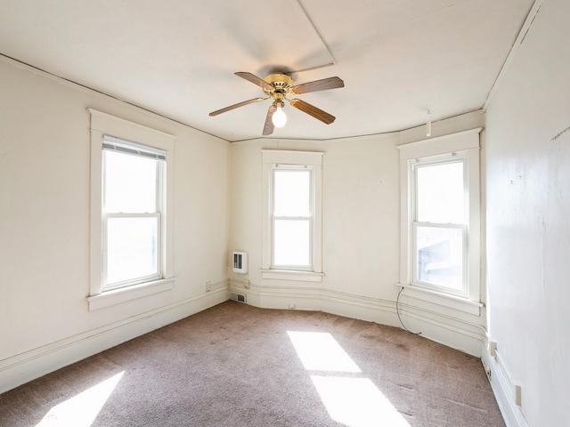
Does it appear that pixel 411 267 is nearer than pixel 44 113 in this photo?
No

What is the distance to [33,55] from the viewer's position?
6.29ft

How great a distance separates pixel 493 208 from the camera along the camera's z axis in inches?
87.0

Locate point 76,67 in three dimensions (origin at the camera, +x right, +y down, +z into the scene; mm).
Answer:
(-1616, -1134, 2068)

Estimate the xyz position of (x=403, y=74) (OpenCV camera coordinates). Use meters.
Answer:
(0.91, -1.07, 2.04)

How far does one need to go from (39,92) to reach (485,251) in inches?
162

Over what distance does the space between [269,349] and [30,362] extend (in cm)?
195

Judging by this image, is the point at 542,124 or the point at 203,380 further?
the point at 203,380

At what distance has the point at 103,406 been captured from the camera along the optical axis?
188 cm

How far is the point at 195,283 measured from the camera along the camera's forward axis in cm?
365

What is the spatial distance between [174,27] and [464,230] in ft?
10.1

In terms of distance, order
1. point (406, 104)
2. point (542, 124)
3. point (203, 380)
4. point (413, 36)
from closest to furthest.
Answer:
1. point (542, 124)
2. point (413, 36)
3. point (203, 380)
4. point (406, 104)

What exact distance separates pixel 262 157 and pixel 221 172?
67 cm

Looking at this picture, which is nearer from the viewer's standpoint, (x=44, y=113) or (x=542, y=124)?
(x=542, y=124)

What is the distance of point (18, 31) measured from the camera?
166 cm

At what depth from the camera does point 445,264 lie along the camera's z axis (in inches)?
116

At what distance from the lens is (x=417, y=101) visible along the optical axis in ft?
8.26

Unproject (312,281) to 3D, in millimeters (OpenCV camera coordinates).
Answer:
(387, 971, 3811)

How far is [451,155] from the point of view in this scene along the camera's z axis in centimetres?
286

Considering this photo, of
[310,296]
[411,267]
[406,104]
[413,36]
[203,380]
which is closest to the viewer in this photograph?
[413,36]

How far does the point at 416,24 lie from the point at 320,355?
272cm

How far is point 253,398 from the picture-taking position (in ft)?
6.46

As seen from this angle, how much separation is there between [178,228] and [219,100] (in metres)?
1.68
